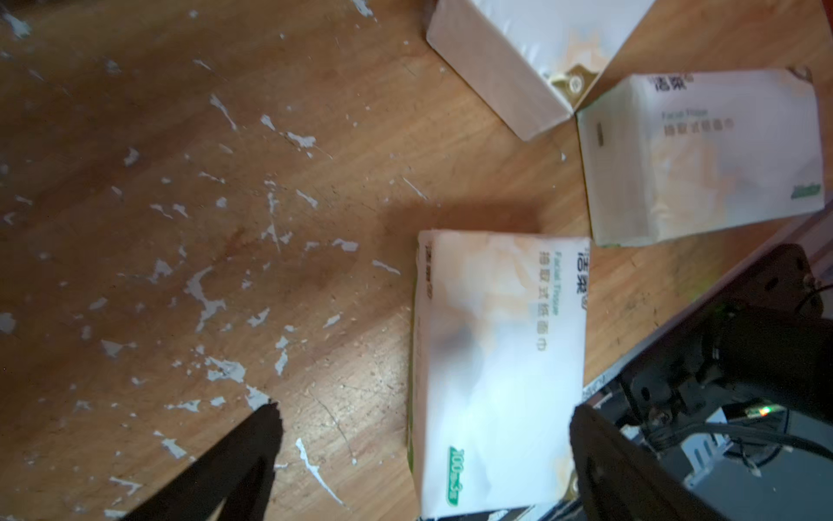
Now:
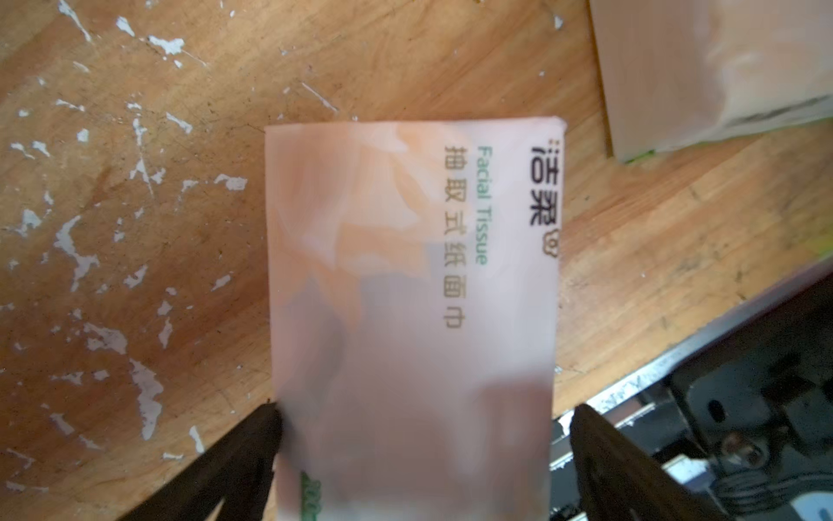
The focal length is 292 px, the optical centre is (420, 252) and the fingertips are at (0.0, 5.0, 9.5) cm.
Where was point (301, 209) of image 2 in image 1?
[461, 285]
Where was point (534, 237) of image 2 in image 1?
[578, 299]
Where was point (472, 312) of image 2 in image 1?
[550, 341]
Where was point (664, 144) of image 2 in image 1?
[626, 244]
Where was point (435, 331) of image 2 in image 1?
[532, 353]
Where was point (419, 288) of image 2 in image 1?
[525, 328]
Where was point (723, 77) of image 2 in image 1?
[658, 223]
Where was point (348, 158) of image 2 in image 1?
[490, 257]
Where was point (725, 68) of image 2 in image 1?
[658, 218]
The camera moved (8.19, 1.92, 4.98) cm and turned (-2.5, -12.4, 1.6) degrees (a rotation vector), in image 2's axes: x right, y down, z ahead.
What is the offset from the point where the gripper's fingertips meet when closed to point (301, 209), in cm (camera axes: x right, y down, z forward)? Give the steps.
In image 1: (461, 285)
Lens distortion: small
With the camera's turn undone = (461, 285) rotated by (2.5, 12.4, -1.6) degrees = (529, 271)
Shift in x = 529 − 301 = 228 px
Pixels from centre = 529 − 420 = 109 px
Depth = (focal length × move right − pixels from centre × move ahead) ÷ shift = (292 × 8.19 − 109 × 4.98) ÷ 228 = (2391.48 − 542.82) ÷ 228 = 1848.66 ÷ 228 = 8.1 cm
Right of the camera = (x − centre x) × depth ÷ focal length = (301 − 420) × 8.1 ÷ 292 = -3.3 cm
Down from the camera = (y − centre y) × depth ÷ focal length = (209 − 252) × 8.1 ÷ 292 = -1.2 cm
Offset = (right, down, depth) − fingertips = (-3.3, -1.2, 8.1) − (0.0, 5.0, 9.5) = (-3.3, -6.2, -1.4) cm
Would closing now pinch that exact spot? no
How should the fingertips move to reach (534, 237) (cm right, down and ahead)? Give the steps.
In image 1: (578, 299)
Lens distortion: small
With the camera's turn undone = (578, 299) rotated by (2.5, 12.4, -1.6) degrees = (672, 286)
Shift in x = 672 − 534 = 138 px
Pixels from centre = 672 − 420 = 252 px
Depth = (focal length × move right − pixels from centre × move ahead) ÷ shift = (292 × 8.19 − 252 × 4.98) ÷ 138 = (2391.48 − 1254.96) ÷ 138 = 1136.52 ÷ 138 = 8.2 cm
Right of the camera = (x − centre x) × depth ÷ focal length = (534 − 420) × 8.2 ÷ 292 = 3.2 cm
Down from the camera = (y − centre y) × depth ÷ focal length = (237 − 252) × 8.2 ÷ 292 = -0.4 cm
Offset = (right, down, depth) − fingertips = (3.2, -0.4, 8.2) − (0.0, 5.0, 9.5) = (3.2, -5.4, -1.3) cm
Would closing now pinch that exact spot? no
